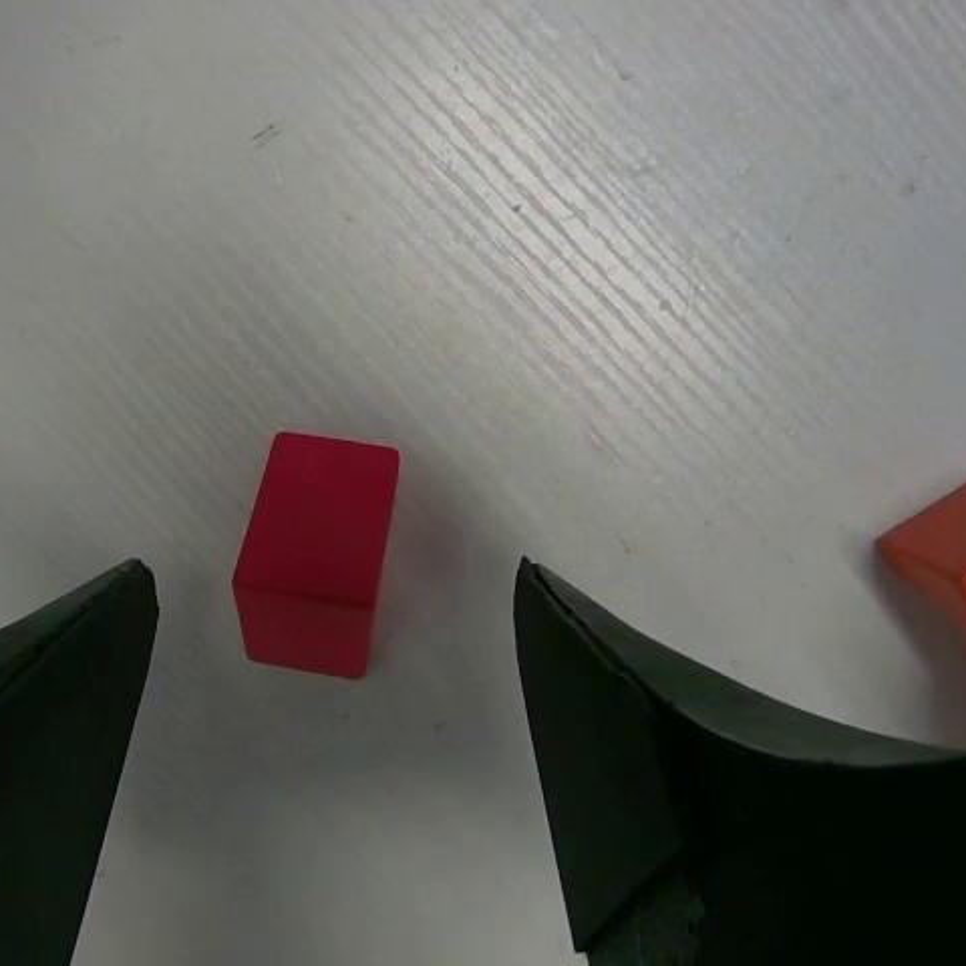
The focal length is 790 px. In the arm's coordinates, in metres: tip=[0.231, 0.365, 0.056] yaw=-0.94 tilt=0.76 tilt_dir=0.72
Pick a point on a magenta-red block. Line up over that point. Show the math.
Magenta-red block: pixel (310, 568)
Going straight down, the gripper lands at: (340, 569)
Offset right in the image ~ -0.006 m
Offset up in the image ~ 0.000 m
Image right, in the arm's axes = (cos(yaw), sin(yaw)) = (cos(-0.94), sin(-0.94)) = (0.590, -0.808)
Image up, in the arm's axes = (-sin(yaw), cos(yaw)) = (0.808, 0.590)
Move = offset right * image right + offset up * image up = -0.006 * (0.590, -0.808) + 0.000 * (0.808, 0.590) = (-0.004, 0.005) m
Goal = tip + move = (0.231, 0.365) + (-0.004, 0.005) = (0.227, 0.370) m
Length of the move = sqrt((-0.004)**2 + 0.005**2) = 0.006 m
Lined up already (within 0.02 m)? 0.006 < 0.02, so yes
